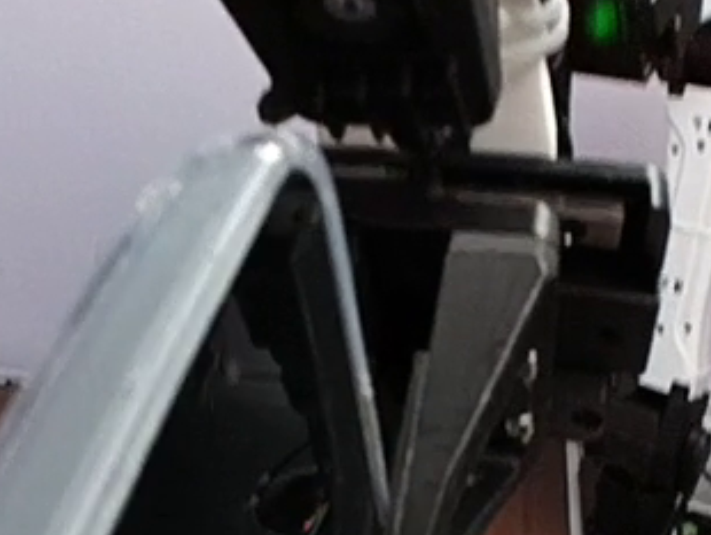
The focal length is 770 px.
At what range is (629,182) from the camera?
0.500 feet

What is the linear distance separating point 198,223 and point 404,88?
68 millimetres

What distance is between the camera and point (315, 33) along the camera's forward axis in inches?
4.50

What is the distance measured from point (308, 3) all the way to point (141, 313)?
64 millimetres

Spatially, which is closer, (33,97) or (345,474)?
(345,474)

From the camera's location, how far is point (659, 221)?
0.15 meters

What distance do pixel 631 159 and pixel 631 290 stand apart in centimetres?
54.0

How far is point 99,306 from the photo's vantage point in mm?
61

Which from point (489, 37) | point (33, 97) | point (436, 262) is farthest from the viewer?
point (33, 97)

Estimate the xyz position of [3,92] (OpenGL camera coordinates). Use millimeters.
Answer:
(-370, 198, -757)

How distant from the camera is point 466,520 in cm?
15.1

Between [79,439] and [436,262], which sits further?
[436,262]

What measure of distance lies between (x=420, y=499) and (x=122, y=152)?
699mm

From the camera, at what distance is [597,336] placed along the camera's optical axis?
0.17 metres

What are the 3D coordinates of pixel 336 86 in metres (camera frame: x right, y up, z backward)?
(-0.003, 0.030, -0.126)

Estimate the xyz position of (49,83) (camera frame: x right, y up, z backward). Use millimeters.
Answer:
(-310, 198, -744)

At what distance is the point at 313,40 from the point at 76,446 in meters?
0.08

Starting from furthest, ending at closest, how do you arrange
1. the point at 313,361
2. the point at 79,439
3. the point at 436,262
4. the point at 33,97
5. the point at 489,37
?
the point at 33,97 > the point at 436,262 > the point at 489,37 > the point at 313,361 > the point at 79,439

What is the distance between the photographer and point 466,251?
0.14 m

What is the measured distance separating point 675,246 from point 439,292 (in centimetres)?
36.8

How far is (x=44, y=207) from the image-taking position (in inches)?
31.30

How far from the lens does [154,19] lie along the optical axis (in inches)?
27.61

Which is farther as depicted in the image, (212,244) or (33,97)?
(33,97)
